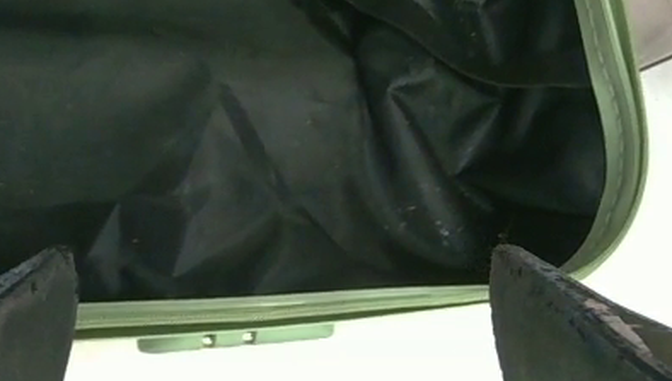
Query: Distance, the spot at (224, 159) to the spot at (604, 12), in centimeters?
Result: 20.3 cm.
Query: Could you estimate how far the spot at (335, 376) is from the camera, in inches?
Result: 15.4 in.
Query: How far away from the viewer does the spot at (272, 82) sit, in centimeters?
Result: 38.0 cm.
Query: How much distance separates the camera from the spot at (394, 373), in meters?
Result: 0.406 m.
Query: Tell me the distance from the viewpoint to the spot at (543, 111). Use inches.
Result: 16.0 in.
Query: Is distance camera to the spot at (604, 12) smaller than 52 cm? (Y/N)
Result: Y.
